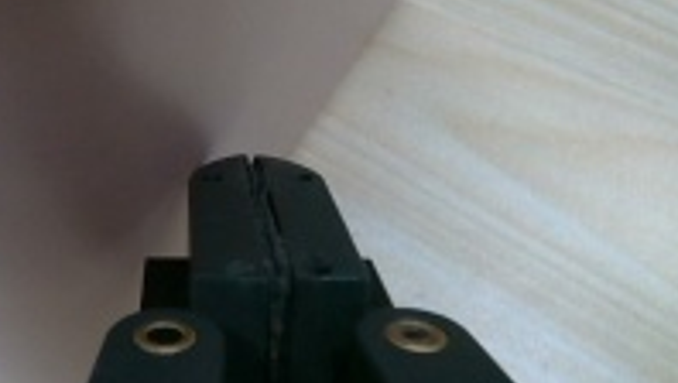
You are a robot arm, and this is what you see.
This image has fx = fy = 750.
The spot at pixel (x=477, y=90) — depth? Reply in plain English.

The spot at pixel (x=477, y=90) has a depth from the camera of 19.1 centimeters.

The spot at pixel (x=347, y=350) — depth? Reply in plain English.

The spot at pixel (x=347, y=350) has a depth from the camera of 8.1 centimeters.

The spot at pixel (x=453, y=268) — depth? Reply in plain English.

The spot at pixel (x=453, y=268) has a depth from the camera of 16.7 centimeters.

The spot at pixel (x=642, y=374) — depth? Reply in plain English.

The spot at pixel (x=642, y=374) has a depth from the camera of 16.4 centimeters.

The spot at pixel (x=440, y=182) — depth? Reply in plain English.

The spot at pixel (x=440, y=182) has a depth from the camera of 17.6 centimeters.

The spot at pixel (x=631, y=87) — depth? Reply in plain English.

The spot at pixel (x=631, y=87) has a depth from the camera of 20.0 centimeters.

